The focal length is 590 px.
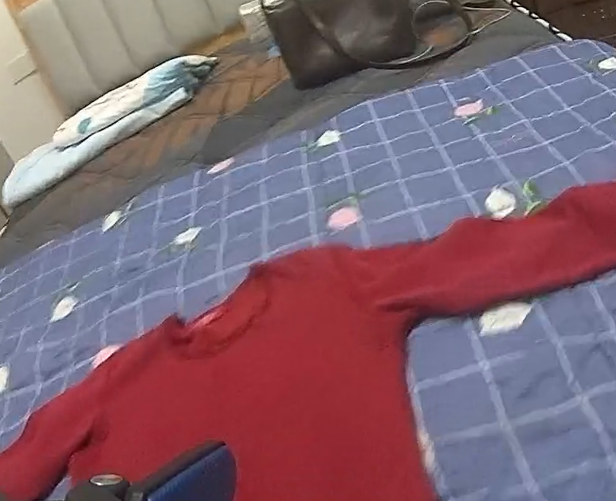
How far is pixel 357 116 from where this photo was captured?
3.278 ft

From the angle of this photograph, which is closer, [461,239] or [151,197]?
[461,239]

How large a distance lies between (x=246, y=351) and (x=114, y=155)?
105.1 centimetres

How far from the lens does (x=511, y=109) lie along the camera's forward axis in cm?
83.0

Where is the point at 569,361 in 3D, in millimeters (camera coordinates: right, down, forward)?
(229, 97, 483)

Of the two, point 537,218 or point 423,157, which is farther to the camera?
point 423,157

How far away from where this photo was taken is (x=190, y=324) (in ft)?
2.508

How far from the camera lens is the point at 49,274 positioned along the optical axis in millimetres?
1051

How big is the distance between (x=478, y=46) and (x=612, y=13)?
1047 millimetres

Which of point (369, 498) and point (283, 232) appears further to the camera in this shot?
point (283, 232)

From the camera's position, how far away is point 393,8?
3.931 ft

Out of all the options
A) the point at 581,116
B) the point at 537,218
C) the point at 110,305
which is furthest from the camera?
the point at 110,305

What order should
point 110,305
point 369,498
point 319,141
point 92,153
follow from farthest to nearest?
1. point 92,153
2. point 319,141
3. point 110,305
4. point 369,498

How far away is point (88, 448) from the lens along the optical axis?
66.2cm

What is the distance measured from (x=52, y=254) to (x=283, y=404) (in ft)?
2.378

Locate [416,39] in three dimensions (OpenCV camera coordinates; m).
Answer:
(0.224, -0.471, 1.251)

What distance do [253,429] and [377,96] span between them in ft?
2.449

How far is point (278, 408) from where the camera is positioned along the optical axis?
1.902ft

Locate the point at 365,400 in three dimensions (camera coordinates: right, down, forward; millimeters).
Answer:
(52, 140, 541)

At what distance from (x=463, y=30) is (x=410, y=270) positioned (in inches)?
31.03

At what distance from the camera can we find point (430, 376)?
539 mm

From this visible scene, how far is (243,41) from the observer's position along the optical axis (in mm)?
1886

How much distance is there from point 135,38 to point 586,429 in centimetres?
192.5
